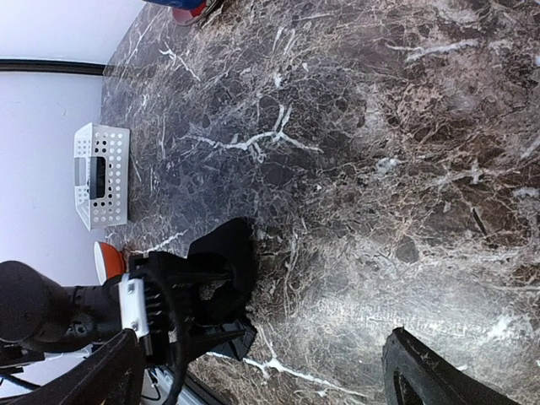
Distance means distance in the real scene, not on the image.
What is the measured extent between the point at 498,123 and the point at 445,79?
0.040 metres

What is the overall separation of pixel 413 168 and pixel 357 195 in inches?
1.72

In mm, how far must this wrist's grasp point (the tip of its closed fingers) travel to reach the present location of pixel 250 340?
210

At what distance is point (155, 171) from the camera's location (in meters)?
0.432

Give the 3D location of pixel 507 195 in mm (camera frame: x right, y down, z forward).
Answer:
(130, -4, 115)

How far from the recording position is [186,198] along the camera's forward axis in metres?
0.360

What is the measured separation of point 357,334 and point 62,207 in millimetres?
843

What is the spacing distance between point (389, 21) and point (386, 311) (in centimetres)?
19.5

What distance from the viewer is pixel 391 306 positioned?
0.559ft

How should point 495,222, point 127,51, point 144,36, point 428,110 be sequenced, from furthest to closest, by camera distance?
point 127,51, point 144,36, point 428,110, point 495,222

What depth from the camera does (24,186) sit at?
2.073 ft

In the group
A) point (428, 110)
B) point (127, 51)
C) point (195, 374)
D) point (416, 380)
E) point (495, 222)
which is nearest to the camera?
point (416, 380)

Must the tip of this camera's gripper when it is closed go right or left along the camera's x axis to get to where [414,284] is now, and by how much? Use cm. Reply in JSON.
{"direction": "right", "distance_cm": 9.5}

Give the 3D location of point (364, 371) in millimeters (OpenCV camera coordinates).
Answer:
(78, 128, 185)

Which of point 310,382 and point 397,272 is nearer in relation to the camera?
point 397,272

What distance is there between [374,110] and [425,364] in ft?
0.500

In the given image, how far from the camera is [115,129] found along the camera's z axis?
19.63 inches

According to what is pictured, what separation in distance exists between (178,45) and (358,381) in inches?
17.81

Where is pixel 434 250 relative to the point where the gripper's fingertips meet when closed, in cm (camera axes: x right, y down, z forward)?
(10.2, -2.4, 5.6)

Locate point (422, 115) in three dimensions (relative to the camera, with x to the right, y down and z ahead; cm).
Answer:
(9.5, -5.2, 14.9)

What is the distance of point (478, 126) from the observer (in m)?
0.124

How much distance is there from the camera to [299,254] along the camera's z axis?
0.228 meters

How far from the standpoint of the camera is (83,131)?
591 millimetres

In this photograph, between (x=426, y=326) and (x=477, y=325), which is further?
(x=426, y=326)

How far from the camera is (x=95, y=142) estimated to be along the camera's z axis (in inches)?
18.68

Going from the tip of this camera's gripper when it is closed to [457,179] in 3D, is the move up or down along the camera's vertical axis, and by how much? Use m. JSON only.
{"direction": "up", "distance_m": 0.065}
